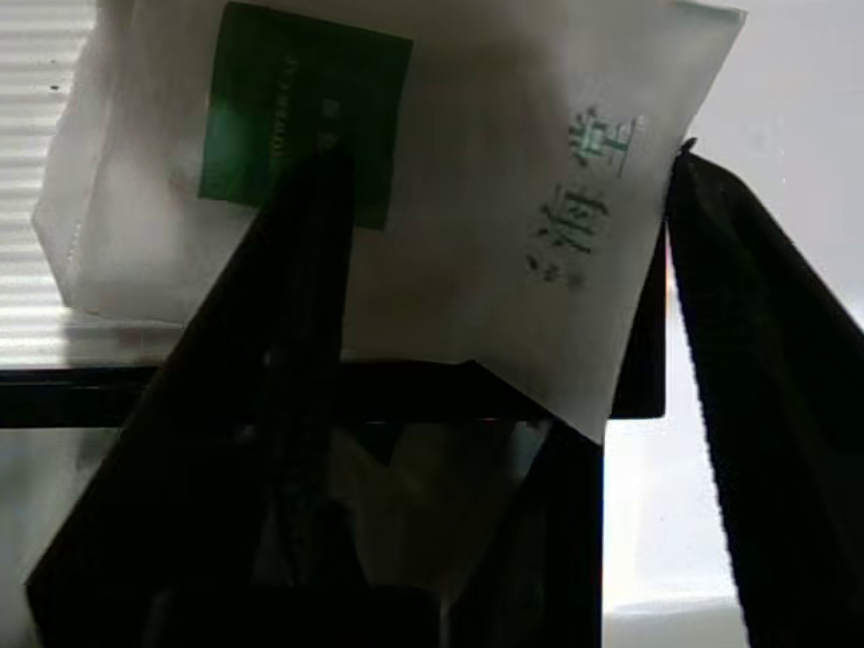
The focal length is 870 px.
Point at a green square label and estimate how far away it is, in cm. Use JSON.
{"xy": [307, 82], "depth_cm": 13.3}
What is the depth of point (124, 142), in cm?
13.9
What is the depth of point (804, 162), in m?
0.353
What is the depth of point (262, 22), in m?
0.132
